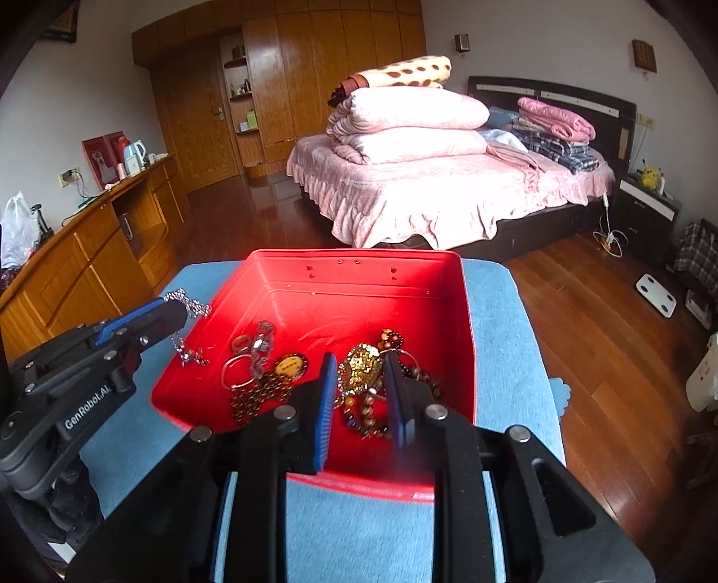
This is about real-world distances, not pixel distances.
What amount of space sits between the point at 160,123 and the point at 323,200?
319.2 centimetres

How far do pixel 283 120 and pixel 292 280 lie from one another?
311.6cm

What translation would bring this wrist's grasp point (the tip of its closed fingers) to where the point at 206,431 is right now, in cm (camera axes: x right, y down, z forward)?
(-4.4, 0.2, -6.7)

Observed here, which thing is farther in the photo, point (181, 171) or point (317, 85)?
point (181, 171)

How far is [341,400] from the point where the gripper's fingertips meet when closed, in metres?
0.117

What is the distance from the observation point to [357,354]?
121 millimetres

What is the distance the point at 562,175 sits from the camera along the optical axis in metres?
1.015

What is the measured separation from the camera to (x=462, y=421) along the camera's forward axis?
0.069 meters

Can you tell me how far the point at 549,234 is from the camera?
3.916 feet

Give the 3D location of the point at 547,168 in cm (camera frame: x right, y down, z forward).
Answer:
(89.5, -59.9, 99.4)

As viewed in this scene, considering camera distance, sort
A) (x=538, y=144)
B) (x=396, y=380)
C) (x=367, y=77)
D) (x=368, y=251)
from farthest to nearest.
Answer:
1. (x=538, y=144)
2. (x=367, y=77)
3. (x=368, y=251)
4. (x=396, y=380)

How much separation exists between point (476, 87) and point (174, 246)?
3173mm

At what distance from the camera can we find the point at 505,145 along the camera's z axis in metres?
1.074

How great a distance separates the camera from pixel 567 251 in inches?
47.50

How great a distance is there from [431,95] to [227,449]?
120.4 centimetres

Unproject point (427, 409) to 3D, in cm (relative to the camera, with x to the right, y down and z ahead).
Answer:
(2.0, 3.5, 7.5)

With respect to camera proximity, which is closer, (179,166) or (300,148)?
(300,148)

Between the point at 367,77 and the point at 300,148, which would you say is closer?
the point at 367,77

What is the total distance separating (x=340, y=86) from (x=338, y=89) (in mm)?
63

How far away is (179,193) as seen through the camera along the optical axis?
1.879m

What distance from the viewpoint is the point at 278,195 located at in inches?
91.13

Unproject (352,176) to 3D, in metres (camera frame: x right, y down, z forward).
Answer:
(-0.027, -0.430, 0.951)

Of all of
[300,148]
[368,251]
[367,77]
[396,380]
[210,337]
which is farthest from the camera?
[300,148]

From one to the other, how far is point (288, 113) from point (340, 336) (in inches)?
126.81

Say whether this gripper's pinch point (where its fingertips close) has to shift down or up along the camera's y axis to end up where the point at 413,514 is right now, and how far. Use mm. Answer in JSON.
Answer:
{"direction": "down", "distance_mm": 124}

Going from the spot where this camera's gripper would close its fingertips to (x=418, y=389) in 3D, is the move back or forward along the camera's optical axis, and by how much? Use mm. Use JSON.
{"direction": "back", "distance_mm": 39}

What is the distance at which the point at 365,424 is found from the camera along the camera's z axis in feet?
0.680
